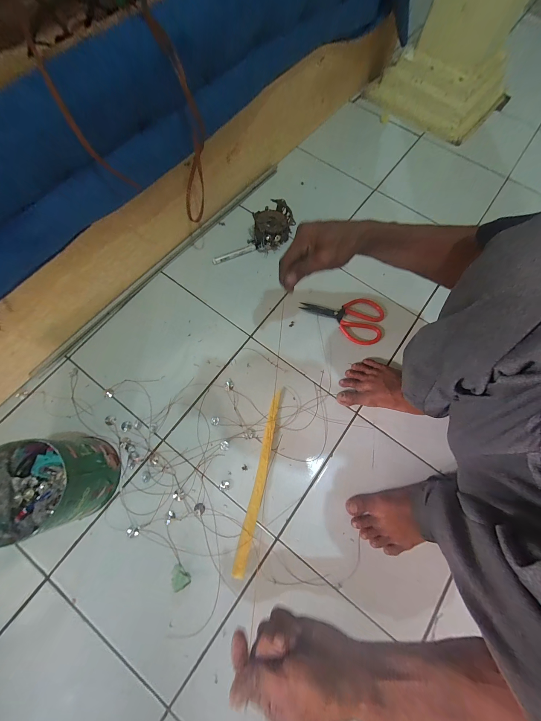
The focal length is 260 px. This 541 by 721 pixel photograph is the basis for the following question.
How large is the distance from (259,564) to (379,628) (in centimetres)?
23.3

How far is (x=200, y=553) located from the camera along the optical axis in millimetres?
478

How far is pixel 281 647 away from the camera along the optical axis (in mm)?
272

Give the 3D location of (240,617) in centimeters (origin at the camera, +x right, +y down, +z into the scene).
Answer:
(-5.4, 45.9, 45.7)

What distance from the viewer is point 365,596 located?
466mm

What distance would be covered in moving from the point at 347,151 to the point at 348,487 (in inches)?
41.13

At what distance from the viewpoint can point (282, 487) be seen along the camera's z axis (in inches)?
20.47

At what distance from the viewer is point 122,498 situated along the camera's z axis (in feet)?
1.65

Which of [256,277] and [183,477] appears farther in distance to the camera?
[256,277]

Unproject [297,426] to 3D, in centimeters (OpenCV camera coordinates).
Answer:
(5.8, 14.3, 55.5)

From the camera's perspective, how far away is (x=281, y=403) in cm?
56.6

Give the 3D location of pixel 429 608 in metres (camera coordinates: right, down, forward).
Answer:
(0.283, 0.441, 0.456)

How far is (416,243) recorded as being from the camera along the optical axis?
340 mm

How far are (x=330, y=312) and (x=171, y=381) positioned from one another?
0.41 metres

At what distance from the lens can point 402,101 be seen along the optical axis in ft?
2.68

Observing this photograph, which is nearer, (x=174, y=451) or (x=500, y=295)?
(x=500, y=295)

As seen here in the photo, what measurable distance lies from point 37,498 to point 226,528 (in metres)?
0.34

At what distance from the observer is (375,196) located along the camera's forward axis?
2.295 feet

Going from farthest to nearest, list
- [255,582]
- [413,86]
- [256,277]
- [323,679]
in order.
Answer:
1. [413,86]
2. [256,277]
3. [255,582]
4. [323,679]

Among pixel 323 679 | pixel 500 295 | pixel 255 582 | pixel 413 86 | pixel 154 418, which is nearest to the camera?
pixel 500 295

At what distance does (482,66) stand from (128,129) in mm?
962

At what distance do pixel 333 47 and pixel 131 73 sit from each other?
55.5 centimetres
